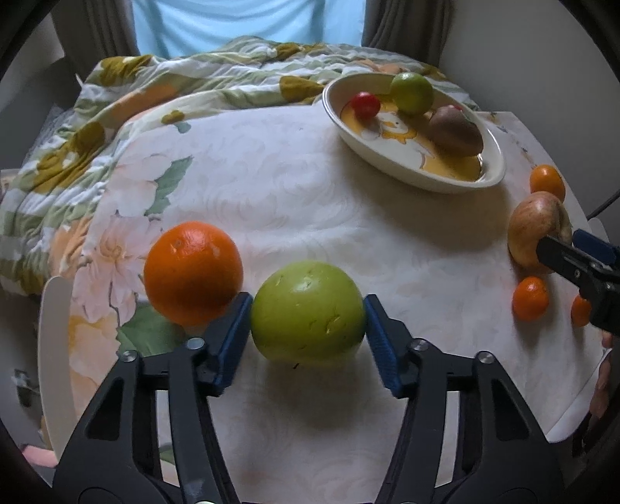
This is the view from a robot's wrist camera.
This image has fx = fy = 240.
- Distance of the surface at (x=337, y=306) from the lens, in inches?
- 3.6 inches.
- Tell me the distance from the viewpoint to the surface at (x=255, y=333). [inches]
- 3.8 inches.
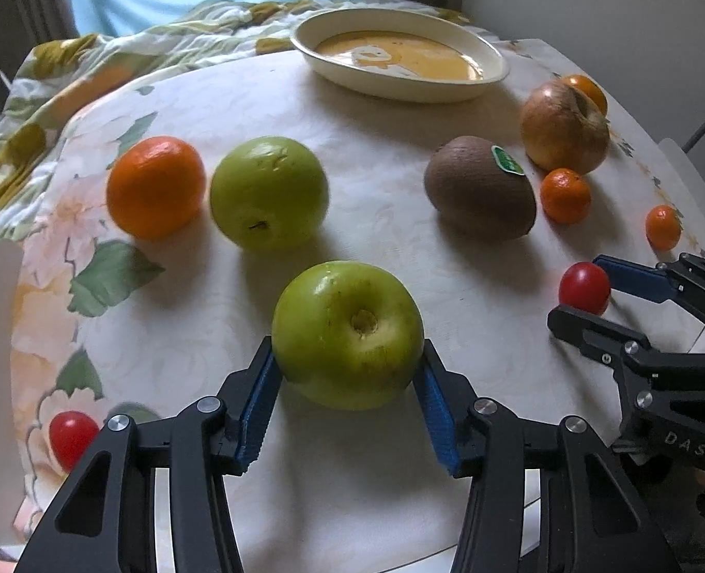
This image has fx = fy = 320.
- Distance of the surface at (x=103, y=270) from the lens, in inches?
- 5.6 inches.
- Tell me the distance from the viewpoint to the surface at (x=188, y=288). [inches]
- 5.6 inches.
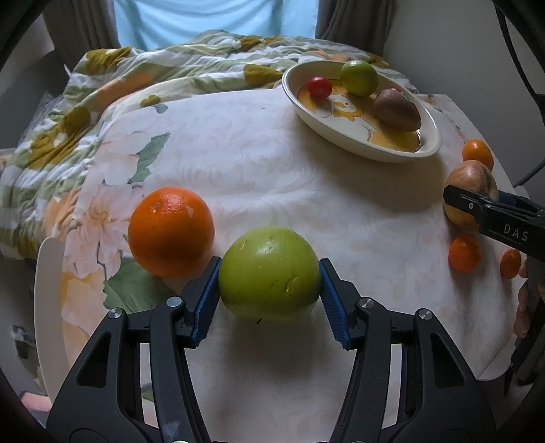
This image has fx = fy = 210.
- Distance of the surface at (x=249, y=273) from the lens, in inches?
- 3.4 inches.
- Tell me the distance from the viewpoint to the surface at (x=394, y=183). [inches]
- 6.9 inches.
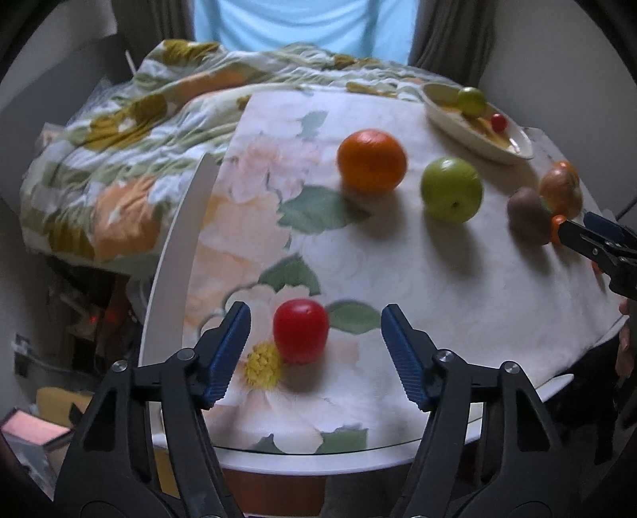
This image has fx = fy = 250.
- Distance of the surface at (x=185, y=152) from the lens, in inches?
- 20.2 inches.
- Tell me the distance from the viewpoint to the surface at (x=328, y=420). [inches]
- 4.0 inches.
